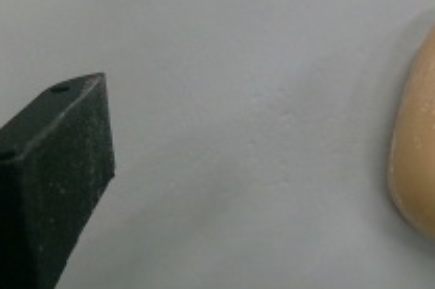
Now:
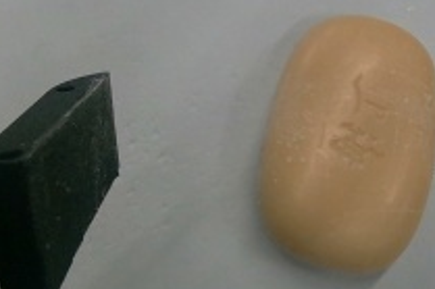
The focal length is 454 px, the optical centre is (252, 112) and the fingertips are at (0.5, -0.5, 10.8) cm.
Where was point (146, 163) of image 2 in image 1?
[268, 118]
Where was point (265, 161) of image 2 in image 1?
[401, 130]
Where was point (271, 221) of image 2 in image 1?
[408, 189]
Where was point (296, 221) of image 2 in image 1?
out of view
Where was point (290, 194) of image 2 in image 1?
[434, 161]
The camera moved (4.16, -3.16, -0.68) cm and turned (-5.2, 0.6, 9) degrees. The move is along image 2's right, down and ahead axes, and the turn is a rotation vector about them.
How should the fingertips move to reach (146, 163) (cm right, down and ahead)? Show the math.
Match in image 1: (268, 118)
Lens distortion: small
With the camera's turn undone = (268, 118) rotated by (5.2, -0.6, -9) degrees = (261, 75)
Shift in x = 261 − 146 = 115 px
Pixels from centre = 261 − 252 = 9 px
Depth = (focal length × move right − pixels from centre × move ahead) ÷ shift = (454 × 4.16 − 9 × (-0.68)) ÷ 115 = (1888.64 − (-6.12)) ÷ 115 = 1894.76 ÷ 115 = 16.5 cm
Right of the camera = (x − centre x) × depth ÷ focal length = (146 − 252) × 16.5 ÷ 454 = -3.9 cm
Down from the camera = (y − centre y) × depth ÷ focal length = (163 − 112) × 16.5 ÷ 454 = 1.9 cm
From the fingertips = (right, down, depth) − fingertips = (-3.9, 1.9, 16.5) − (0.5, -0.5, 10.8) = (-4.4, 2.4, 5.7) cm
Is that point where the fingertips would close? no
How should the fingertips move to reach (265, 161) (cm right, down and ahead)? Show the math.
Match in image 1: (401, 130)
Lens distortion: small
With the camera's turn undone = (401, 130) rotated by (5.2, -0.6, -9) degrees = (394, 66)
Shift in x = 394 − 265 = 129 px
Pixels from centre = 394 − 252 = 142 px
Depth = (focal length × move right − pixels from centre × move ahead) ÷ shift = (454 × 4.16 − 142 × (-0.68)) ÷ 129 = (1888.64 − (-96.56)) ÷ 129 = 1985.2 ÷ 129 = 15.4 cm
Right of the camera = (x − centre x) × depth ÷ focal length = (265 − 252) × 15.4 ÷ 454 = 0.4 cm
Down from the camera = (y − centre y) × depth ÷ focal length = (161 − 112) × 15.4 ÷ 454 = 1.7 cm
From the fingertips = (right, down, depth) − fingertips = (0.4, 1.7, 15.4) − (0.5, -0.5, 10.8) = (-0.1, 2.2, 4.6) cm
Is that point where the fingertips would close? no
